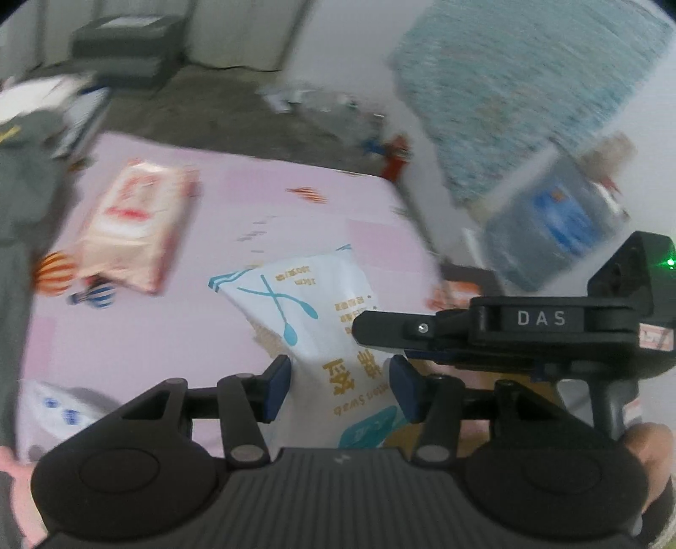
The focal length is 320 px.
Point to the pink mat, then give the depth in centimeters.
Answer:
(126,338), 27.8 centimeters

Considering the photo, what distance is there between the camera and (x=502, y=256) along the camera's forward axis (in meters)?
0.76

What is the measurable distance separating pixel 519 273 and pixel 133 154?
0.89m

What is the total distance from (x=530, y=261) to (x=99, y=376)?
883 mm

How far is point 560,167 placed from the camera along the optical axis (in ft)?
1.96

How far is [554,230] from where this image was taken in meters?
0.63

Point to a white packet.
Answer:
[55, 405]

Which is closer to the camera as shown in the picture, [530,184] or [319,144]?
[530,184]

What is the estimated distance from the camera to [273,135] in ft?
4.48

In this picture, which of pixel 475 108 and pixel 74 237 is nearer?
pixel 74 237

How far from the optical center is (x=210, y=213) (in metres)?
0.41

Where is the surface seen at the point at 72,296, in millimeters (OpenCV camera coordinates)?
(-307, 11, 261)

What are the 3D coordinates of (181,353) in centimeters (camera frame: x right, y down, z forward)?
(-17.2, 7.1, 30.0)

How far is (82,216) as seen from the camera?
11.91 inches

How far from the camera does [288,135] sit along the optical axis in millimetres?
1410

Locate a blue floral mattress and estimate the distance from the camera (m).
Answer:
(528, 89), 0.832 m

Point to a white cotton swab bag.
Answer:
(312, 312)

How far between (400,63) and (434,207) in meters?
0.92

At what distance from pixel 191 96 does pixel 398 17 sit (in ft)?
4.03

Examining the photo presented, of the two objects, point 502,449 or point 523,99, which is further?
point 523,99

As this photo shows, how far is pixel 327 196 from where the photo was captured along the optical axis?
20.75 inches
